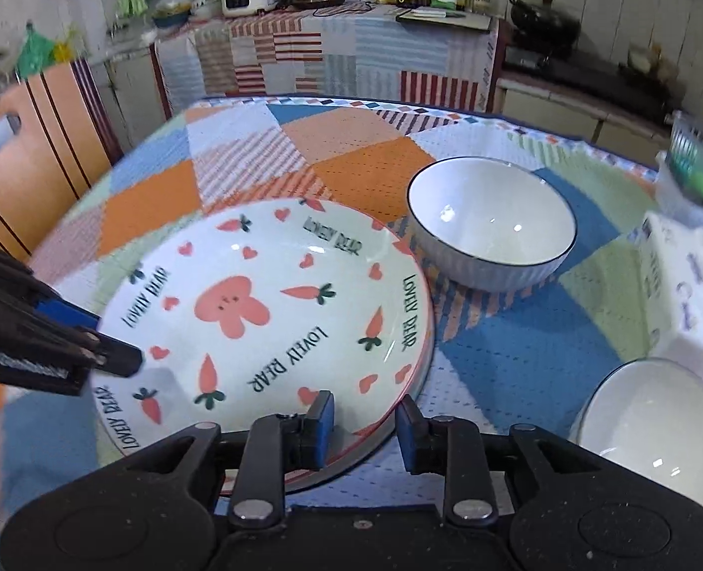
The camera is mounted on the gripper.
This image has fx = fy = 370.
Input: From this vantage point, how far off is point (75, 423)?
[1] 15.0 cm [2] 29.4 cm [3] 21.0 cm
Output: 3
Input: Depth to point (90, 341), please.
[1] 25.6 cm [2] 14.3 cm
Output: 2
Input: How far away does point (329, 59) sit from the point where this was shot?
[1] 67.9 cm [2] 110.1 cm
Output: 2
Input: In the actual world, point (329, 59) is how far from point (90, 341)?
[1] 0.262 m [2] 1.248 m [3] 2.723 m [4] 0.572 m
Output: 2
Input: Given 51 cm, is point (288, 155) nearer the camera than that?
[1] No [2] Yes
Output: 2
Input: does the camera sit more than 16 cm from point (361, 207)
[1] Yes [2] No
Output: 1
